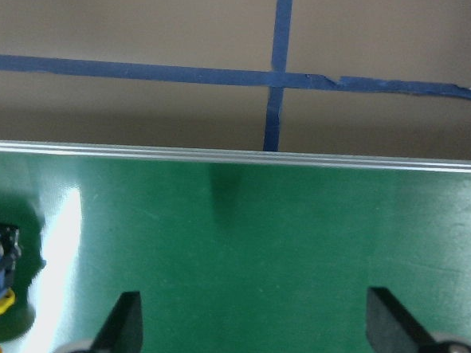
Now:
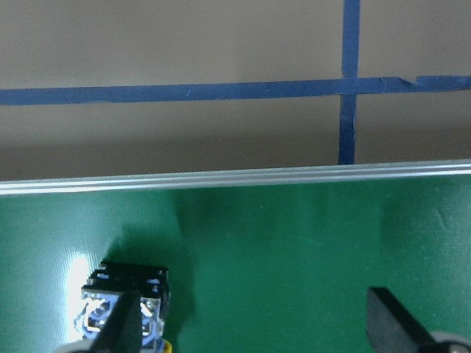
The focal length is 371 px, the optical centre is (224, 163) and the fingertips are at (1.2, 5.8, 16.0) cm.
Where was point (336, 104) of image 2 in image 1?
[264, 95]
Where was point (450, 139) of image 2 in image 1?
[368, 138]
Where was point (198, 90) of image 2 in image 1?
[136, 69]
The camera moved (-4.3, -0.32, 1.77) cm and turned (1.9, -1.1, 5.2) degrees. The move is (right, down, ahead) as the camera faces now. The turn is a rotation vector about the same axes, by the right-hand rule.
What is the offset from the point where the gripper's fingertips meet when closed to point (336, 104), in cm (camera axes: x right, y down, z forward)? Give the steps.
In image 1: (264, 95)
Lens distortion: small
Without the rotation = (264, 95) rotated by (-1.9, 1.1, -5.2) degrees = (265, 104)
Shift in x = 265 - 336 = -71 px
Pixels from centre = 265 - 224 = 41 px
Depth = (focal length * move right - pixels from centre * move ahead) / shift = (371 * (-4.3) - 41 * 1.77) / (-71) = (-1595.3 - 72.57) / (-71) = -1667.87 / (-71) = 23.5 cm
Right of the camera = (x - centre x) * depth / focal length = (336 - 224) * 23.5 / 371 = 7.1 cm
Down from the camera = (y - centre y) * depth / focal length = (104 - 163) * 23.5 / 371 = -3.7 cm
From the fingertips = (right, down, depth) - fingertips = (7.1, -3.7, 23.5) - (1.2, 5.8, 16.0) = (5.9, -9.5, 7.5) cm
Between the fingers? no
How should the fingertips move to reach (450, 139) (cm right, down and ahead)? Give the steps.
In image 1: (368, 138)
Lens distortion: small
Without the rotation = (368, 138) rotated by (-1.9, 1.1, -5.2) degrees = (374, 137)
Shift in x = 374 - 450 = -76 px
Pixels from centre = 374 - 224 = 150 px
Depth = (focal length * move right - pixels from centre * move ahead) / shift = (371 * (-4.3) - 150 * 1.77) / (-76) = (-1595.3 - 265.5) / (-76) = -1860.8 / (-76) = 24.5 cm
Right of the camera = (x - centre x) * depth / focal length = (450 - 224) * 24.5 / 371 = 14.9 cm
Down from the camera = (y - centre y) * depth / focal length = (139 - 163) * 24.5 / 371 = -1.6 cm
From the fingertips = (right, down, depth) - fingertips = (14.9, -1.6, 24.5) - (1.2, 5.8, 16.0) = (13.7, -7.4, 8.5) cm
Between the fingers? no
